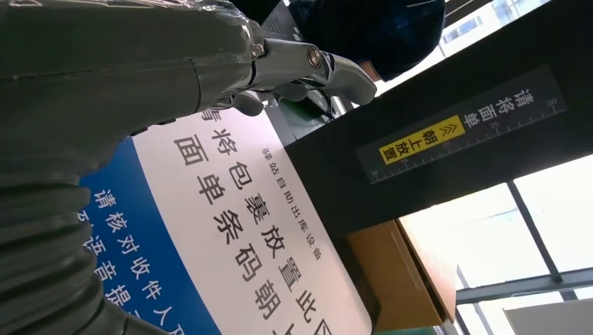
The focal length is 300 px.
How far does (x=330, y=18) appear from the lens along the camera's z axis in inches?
41.50

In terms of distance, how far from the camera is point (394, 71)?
102.7 centimetres
